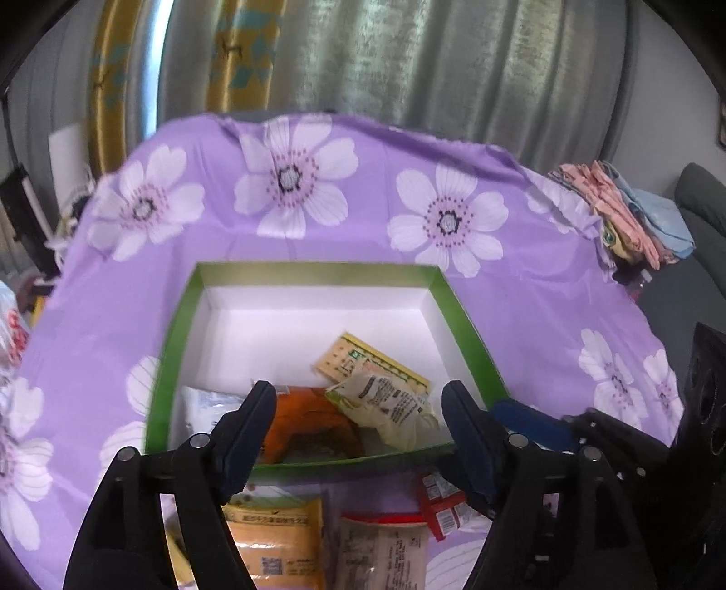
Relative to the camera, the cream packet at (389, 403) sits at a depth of 7.7 inches.
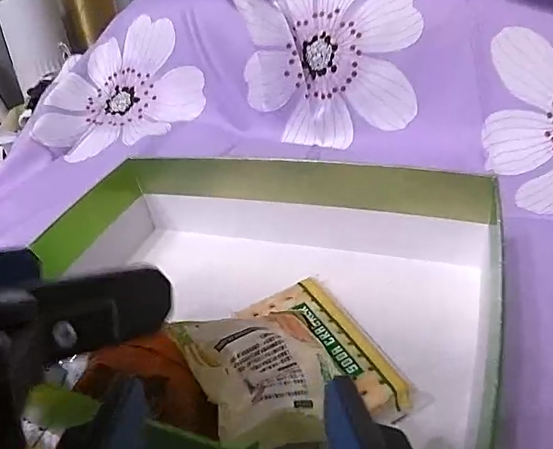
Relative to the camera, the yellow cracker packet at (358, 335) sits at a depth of 9.4 inches.
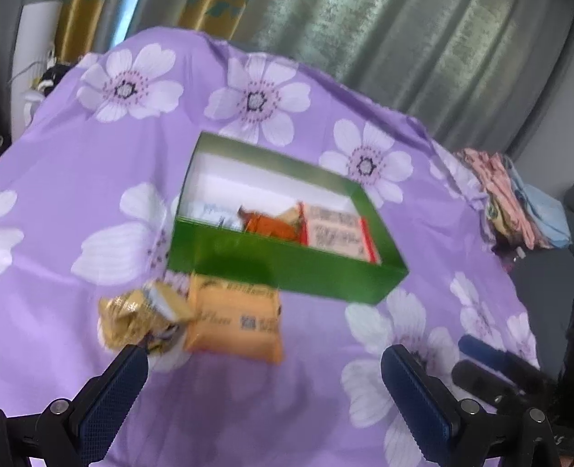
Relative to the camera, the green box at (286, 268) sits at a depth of 10.8 inches.
